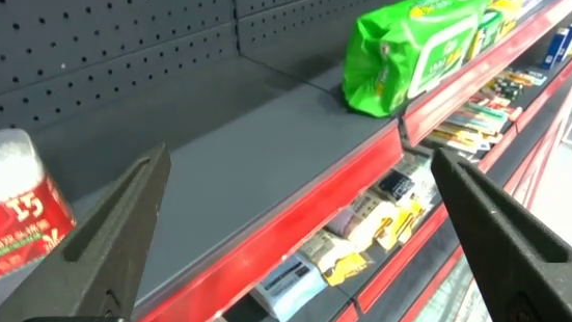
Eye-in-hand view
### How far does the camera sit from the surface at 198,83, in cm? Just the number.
49.7

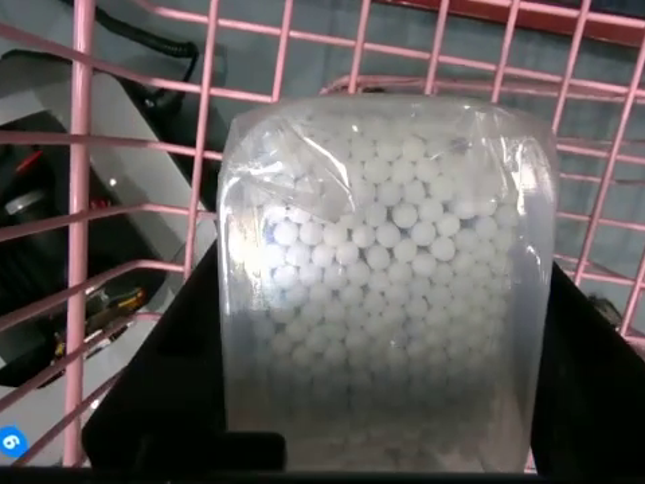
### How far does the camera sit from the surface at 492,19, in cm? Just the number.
64.5

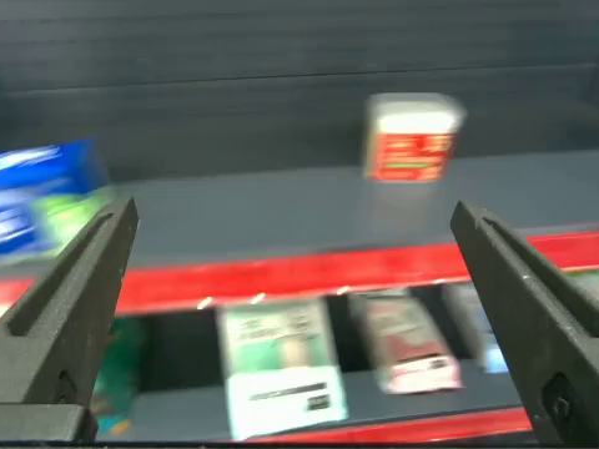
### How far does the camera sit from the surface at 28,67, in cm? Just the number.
56.4

